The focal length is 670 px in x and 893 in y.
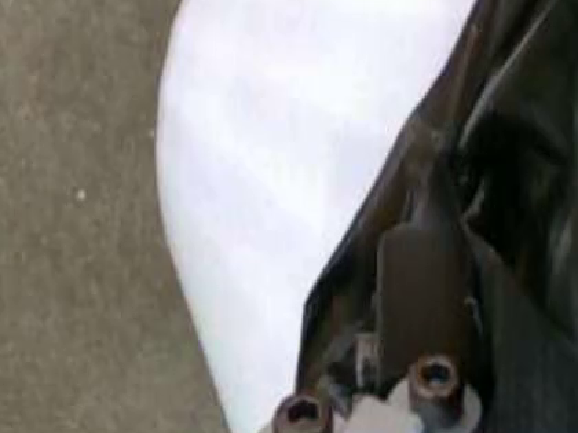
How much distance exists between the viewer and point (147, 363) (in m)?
0.41

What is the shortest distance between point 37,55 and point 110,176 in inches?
2.42

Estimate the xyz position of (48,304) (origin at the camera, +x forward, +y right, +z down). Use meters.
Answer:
(0.390, -0.125, 0.035)

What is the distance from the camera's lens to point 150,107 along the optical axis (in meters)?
0.42

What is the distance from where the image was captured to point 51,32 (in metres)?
0.40

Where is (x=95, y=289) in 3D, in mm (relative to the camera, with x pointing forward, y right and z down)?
(400, -104, 30)

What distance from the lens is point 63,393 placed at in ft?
1.27

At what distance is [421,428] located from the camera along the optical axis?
0.263ft

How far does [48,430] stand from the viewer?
0.38 meters

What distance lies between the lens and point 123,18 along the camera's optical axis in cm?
41.9

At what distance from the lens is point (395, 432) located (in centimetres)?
8.0

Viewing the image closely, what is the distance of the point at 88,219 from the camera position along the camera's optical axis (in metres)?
0.40

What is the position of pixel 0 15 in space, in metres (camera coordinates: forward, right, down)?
(0.394, -0.151, -0.081)
